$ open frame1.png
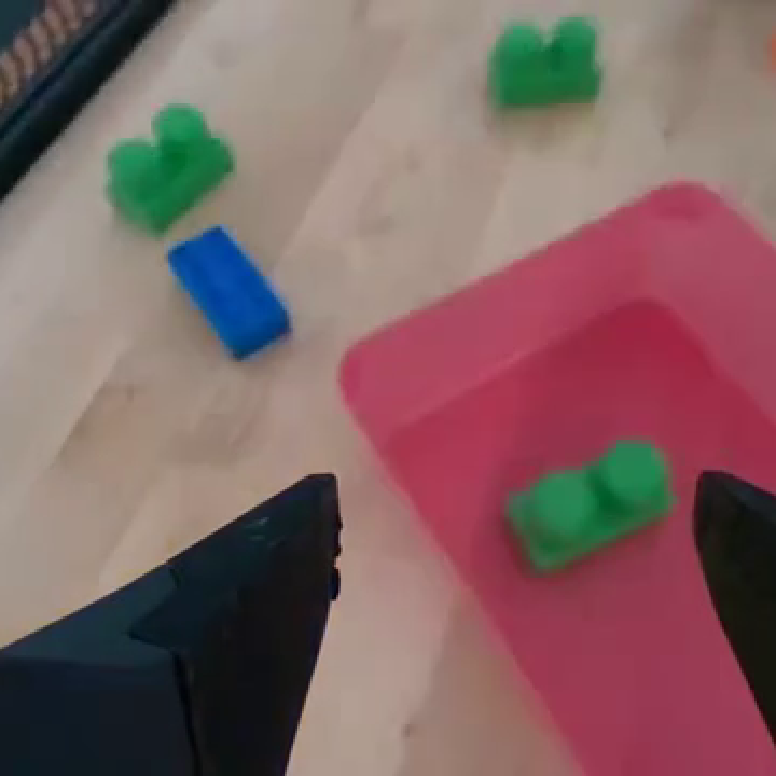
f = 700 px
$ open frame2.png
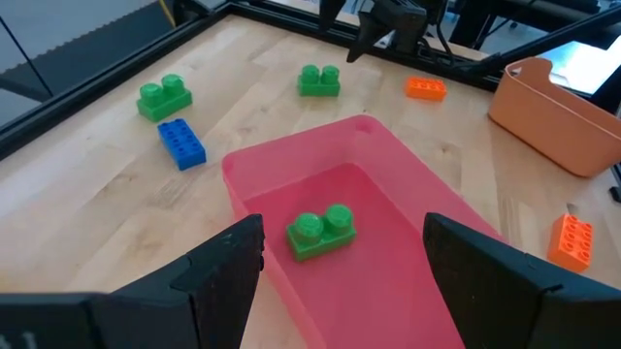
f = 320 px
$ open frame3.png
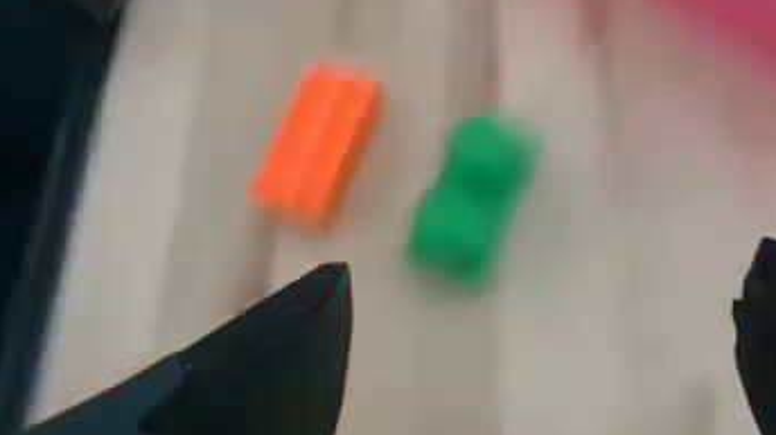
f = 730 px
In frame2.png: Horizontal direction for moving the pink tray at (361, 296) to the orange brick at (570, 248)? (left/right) Right
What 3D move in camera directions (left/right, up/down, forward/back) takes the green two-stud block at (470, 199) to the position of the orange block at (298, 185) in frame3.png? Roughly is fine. 7 cm to the left, 0 cm up, 2 cm forward
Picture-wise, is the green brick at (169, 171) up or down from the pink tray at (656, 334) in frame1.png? Up
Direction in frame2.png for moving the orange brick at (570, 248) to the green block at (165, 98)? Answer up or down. Up
